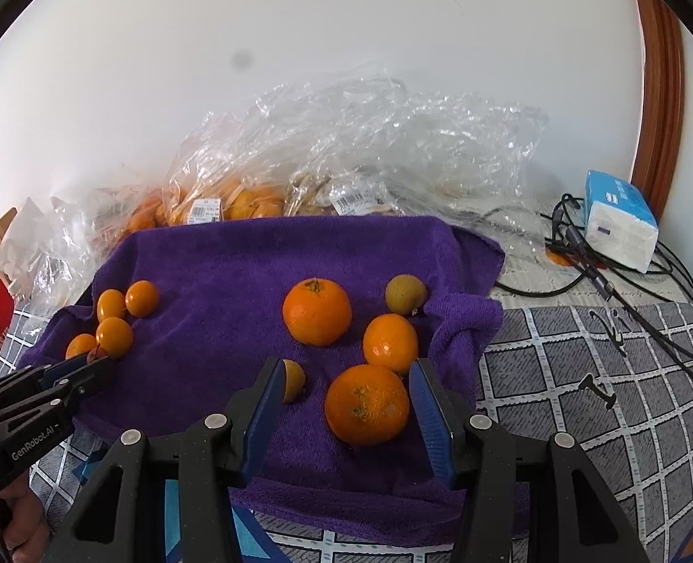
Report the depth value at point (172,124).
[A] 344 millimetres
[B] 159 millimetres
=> [A] 344 millimetres
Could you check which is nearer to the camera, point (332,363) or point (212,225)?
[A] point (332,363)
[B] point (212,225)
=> [A] point (332,363)
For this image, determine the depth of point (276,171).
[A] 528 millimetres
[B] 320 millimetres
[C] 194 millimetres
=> [B] 320 millimetres
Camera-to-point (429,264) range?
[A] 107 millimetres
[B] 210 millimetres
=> [B] 210 millimetres
